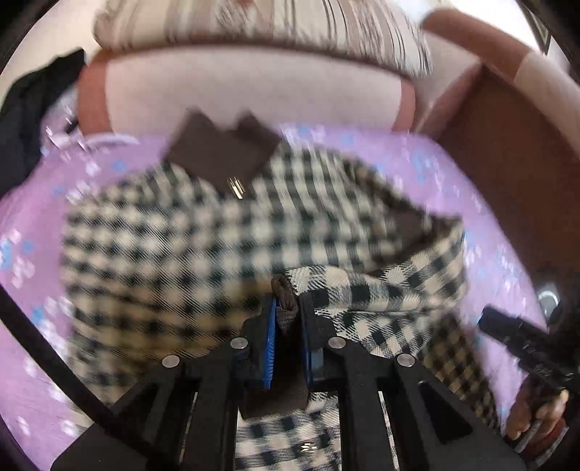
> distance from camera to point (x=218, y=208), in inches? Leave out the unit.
8.5
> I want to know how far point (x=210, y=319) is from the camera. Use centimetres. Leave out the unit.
16.9
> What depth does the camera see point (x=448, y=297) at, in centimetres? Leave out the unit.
20.0
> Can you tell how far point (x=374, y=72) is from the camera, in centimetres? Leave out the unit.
35.5
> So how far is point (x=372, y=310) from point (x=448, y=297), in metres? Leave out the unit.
0.117
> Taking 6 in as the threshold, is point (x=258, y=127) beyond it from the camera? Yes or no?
yes
